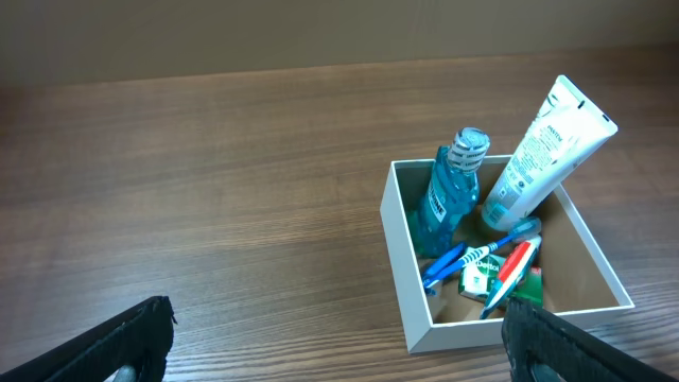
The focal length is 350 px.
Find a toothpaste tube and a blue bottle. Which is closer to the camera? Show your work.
Toothpaste tube: at (571, 127), depth ≈ 30.9 cm
Blue bottle: at (449, 201), depth ≈ 34.9 cm
Comparison: 30.9 < 34.9
Closer: toothpaste tube
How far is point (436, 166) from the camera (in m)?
0.366
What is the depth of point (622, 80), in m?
0.670
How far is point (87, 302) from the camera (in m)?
0.387
